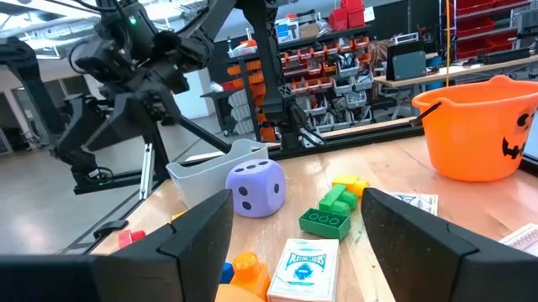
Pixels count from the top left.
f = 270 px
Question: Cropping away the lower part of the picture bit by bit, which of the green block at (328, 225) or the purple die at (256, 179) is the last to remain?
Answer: the purple die

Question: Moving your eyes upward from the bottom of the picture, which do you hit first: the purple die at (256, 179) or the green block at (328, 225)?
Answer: the green block

